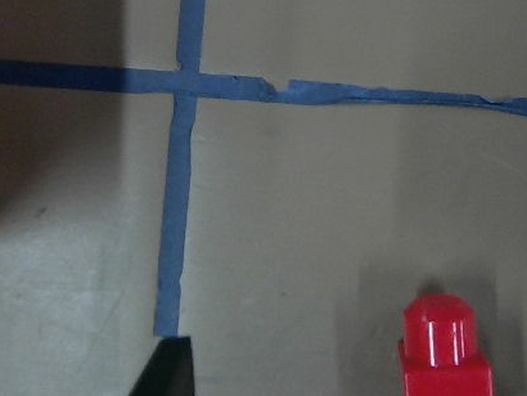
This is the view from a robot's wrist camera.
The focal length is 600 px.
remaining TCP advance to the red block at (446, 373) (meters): 0.05
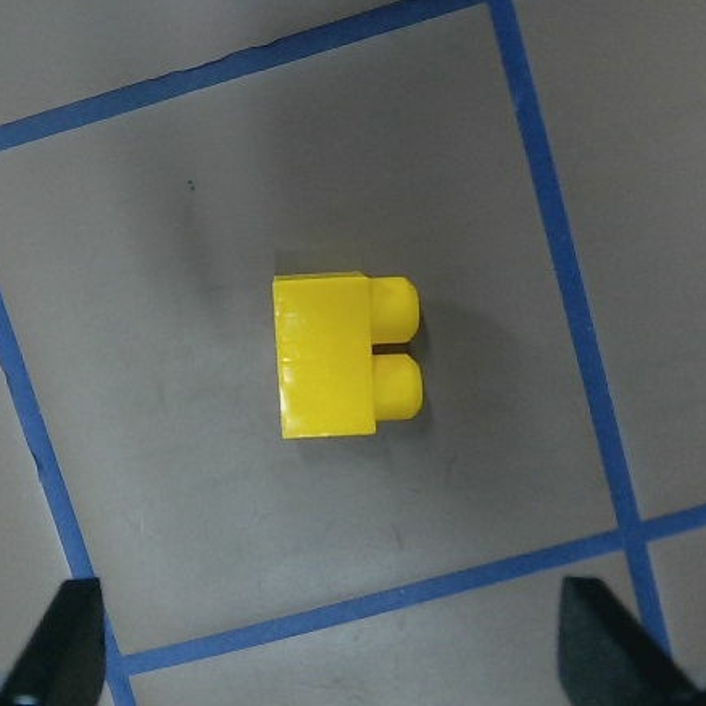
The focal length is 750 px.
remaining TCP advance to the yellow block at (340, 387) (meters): 0.14
